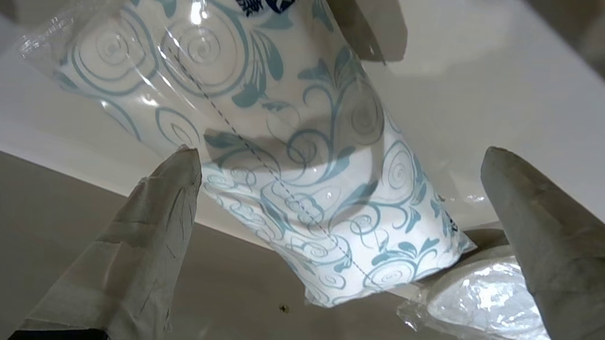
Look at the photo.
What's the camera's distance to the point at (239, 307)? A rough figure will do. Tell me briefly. Roughly 28 cm.
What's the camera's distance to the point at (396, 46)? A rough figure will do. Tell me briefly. Roughly 20 cm.
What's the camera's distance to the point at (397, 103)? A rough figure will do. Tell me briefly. Roughly 22 cm.
